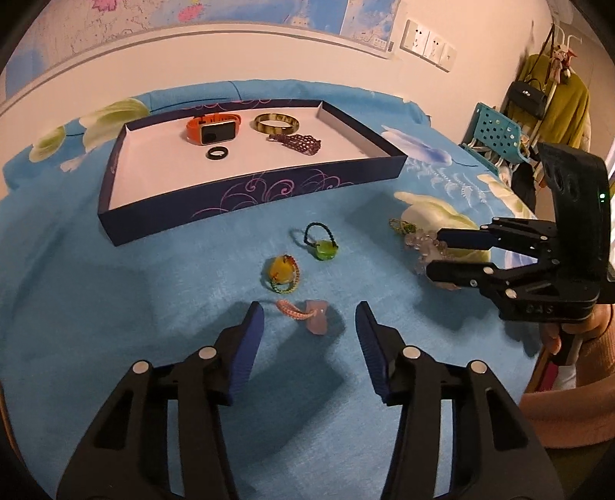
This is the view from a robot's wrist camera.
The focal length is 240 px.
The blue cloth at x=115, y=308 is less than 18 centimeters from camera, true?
Yes.

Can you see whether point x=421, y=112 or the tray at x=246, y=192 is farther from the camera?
point x=421, y=112

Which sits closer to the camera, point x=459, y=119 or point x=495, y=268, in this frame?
point x=495, y=268

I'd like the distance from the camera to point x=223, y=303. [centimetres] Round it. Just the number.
13

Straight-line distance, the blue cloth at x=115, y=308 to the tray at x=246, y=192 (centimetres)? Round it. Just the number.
12

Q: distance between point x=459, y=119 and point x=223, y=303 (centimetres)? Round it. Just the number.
101

